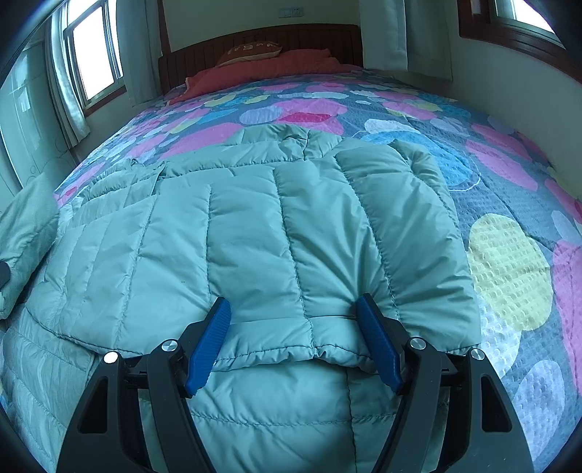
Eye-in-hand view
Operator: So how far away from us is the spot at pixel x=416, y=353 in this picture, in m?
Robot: It's 0.064 meters away.
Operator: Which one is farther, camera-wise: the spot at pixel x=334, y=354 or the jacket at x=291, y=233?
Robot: I'd go with the jacket at x=291, y=233.
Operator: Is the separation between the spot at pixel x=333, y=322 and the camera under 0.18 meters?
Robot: yes
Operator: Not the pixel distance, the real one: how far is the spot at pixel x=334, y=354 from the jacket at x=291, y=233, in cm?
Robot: About 7.3 centimeters.
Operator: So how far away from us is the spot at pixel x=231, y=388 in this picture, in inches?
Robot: 2.9 inches or so.
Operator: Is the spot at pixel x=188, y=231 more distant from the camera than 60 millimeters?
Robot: yes
